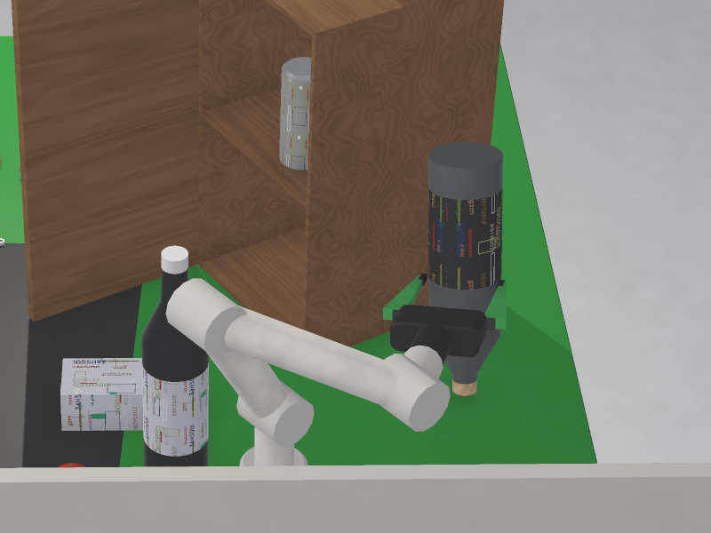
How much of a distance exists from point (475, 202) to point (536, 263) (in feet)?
1.36

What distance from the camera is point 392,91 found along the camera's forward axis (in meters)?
2.58

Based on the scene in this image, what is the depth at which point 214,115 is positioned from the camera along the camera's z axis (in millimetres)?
2755

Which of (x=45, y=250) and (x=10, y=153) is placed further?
(x=10, y=153)

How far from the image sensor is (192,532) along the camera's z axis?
2041mm

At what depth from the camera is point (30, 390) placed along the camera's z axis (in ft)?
8.77

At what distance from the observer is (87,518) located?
2.02m

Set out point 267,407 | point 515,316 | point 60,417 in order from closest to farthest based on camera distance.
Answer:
point 267,407 < point 60,417 < point 515,316

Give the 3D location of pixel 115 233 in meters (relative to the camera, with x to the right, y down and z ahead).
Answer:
(-0.306, -0.043, 2.785)

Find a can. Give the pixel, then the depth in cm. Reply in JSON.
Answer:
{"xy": [295, 113], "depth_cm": 260.7}

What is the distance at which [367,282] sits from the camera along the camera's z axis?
8.951 ft

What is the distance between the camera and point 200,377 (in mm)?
2475

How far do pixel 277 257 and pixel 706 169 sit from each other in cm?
196.2

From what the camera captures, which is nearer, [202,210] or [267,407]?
[267,407]

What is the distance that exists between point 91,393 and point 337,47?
505 millimetres

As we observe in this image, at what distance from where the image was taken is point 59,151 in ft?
8.74

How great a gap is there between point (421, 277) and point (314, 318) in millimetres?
167

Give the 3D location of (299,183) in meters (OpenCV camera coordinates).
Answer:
(-0.067, -0.101, 2.635)
